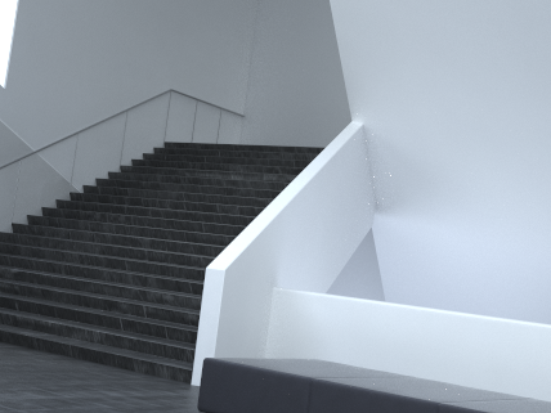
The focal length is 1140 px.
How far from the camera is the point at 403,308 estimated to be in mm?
12923

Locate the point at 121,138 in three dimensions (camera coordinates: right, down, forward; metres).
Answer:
(-2.98, -1.34, 22.42)

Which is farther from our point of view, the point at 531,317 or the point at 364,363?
the point at 531,317

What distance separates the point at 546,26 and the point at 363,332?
4231mm

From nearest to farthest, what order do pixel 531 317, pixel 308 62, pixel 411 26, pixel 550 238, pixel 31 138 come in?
1. pixel 411 26
2. pixel 550 238
3. pixel 531 317
4. pixel 31 138
5. pixel 308 62

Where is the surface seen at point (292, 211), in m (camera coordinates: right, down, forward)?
(0.23, 0.06, 14.70)

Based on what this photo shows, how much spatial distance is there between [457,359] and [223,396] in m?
3.83

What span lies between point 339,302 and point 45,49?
8.92 metres

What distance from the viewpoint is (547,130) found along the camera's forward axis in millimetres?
14813

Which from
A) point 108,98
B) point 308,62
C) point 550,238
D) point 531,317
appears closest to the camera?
point 550,238

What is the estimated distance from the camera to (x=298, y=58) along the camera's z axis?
2602 centimetres

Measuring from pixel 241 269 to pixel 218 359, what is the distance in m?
3.49

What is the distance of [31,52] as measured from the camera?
19675 mm

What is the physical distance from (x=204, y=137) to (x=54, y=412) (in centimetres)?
1611

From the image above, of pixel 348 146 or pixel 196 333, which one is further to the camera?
pixel 348 146

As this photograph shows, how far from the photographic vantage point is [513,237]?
17.3m

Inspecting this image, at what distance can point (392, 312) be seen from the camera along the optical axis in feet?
42.7

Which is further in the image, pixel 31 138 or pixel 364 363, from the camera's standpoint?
pixel 31 138

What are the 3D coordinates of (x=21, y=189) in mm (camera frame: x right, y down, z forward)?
(-4322, -299, 19829)

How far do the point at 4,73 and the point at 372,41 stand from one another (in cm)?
661

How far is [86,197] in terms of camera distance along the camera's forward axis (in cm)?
2078

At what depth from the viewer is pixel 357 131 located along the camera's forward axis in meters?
17.7

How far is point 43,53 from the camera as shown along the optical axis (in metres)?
20.0
